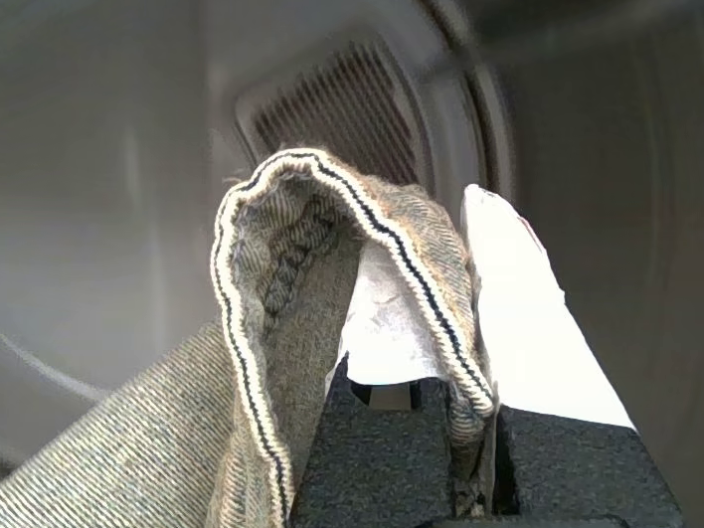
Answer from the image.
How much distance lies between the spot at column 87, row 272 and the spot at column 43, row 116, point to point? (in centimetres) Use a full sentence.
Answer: The spot at column 43, row 116 lies at a distance from the spot at column 87, row 272 of about 15.2cm.
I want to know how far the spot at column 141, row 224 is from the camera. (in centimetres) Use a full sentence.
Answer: Measured from the camera, the spot at column 141, row 224 is 64.2cm away.
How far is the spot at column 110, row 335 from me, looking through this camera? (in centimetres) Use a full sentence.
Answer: In camera coordinates, the spot at column 110, row 335 has a depth of 65.6cm.
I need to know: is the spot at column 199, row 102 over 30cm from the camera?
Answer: Yes.
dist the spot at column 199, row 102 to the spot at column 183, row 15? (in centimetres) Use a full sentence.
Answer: The Euclidean distance from the spot at column 199, row 102 to the spot at column 183, row 15 measures 7.9cm.
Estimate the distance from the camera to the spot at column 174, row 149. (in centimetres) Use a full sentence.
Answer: The depth of the spot at column 174, row 149 is 63.1cm.
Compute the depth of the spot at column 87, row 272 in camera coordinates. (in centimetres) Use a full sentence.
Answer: In camera coordinates, the spot at column 87, row 272 has a depth of 64.7cm.
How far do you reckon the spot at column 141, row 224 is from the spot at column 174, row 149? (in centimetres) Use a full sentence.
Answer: As the crow flies, the spot at column 141, row 224 to the spot at column 174, row 149 is 7.9cm.
